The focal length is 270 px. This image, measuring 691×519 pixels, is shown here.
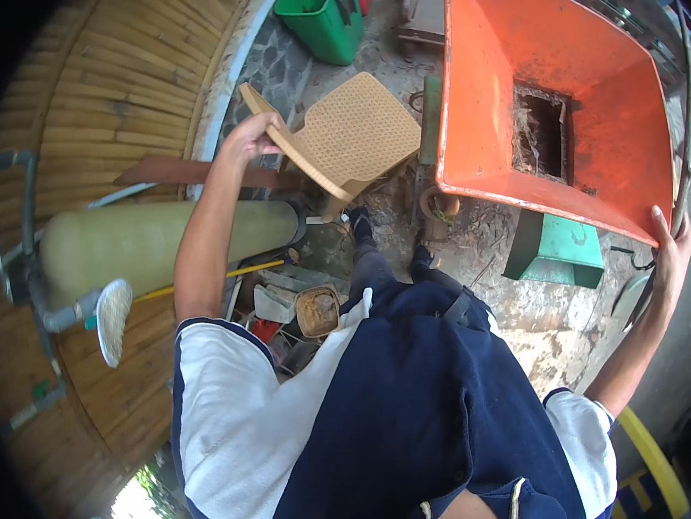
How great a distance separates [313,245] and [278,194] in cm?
39.6

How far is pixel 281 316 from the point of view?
4.231ft

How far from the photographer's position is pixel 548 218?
0.44 m

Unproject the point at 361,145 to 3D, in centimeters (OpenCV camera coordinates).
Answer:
(5.0, -39.3, 85.6)

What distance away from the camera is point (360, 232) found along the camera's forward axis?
1386 mm

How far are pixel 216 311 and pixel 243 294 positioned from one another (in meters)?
1.18

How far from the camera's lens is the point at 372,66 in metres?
1.27

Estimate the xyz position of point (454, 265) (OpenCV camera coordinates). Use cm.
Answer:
(61.0, 3.4, 139.9)

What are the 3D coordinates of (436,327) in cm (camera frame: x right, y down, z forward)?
(12.6, 9.5, 34.7)

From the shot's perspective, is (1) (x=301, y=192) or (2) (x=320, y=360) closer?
(2) (x=320, y=360)

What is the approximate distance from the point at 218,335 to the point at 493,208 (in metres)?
1.41

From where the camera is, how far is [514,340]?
137.2 cm

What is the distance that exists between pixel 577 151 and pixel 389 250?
3.810 ft

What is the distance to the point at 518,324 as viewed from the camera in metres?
1.36

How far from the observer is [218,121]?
0.82 metres

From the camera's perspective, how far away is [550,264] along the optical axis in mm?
564

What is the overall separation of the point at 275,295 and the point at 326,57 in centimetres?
137.7

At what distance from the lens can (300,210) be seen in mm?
1508

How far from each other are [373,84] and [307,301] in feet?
3.48

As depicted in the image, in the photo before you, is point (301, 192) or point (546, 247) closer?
point (546, 247)
